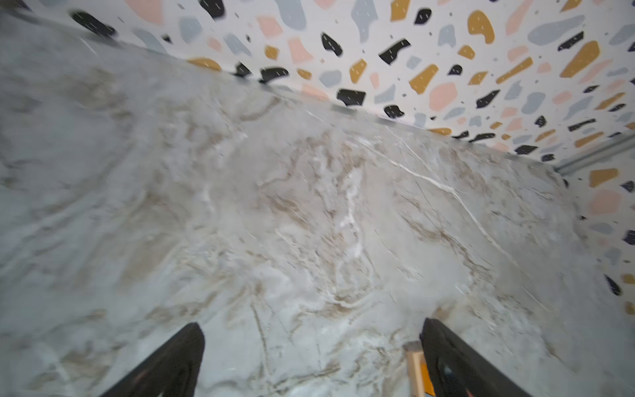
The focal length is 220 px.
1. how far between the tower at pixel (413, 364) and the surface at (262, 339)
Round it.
It comes to 19 cm.
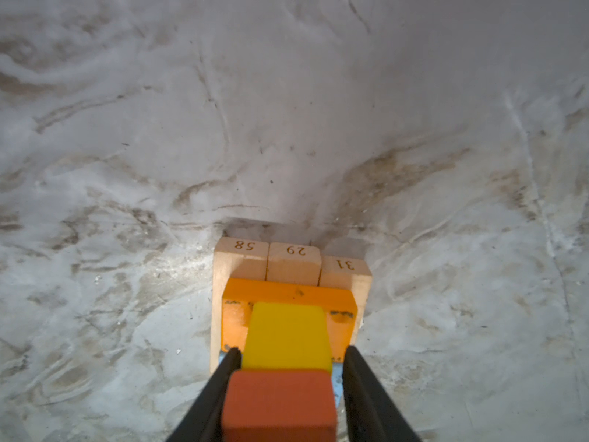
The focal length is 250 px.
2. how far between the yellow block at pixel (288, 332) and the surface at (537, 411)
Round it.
It comes to 21 cm.
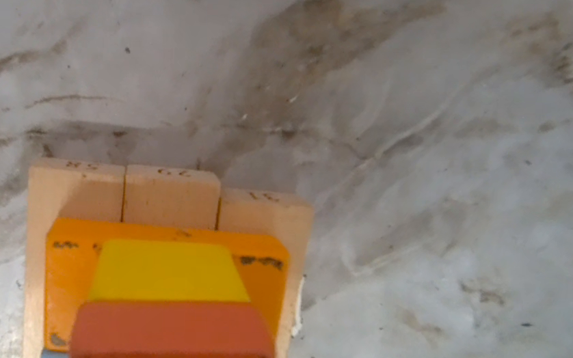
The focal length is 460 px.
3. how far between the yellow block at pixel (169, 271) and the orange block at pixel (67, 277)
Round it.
It comes to 3 cm.
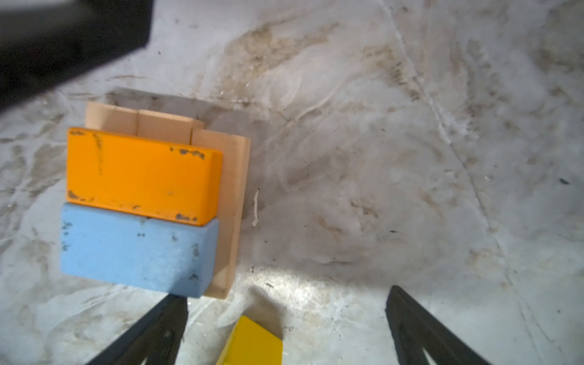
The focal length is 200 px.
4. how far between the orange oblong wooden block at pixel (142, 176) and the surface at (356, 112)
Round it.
It comes to 10 cm.
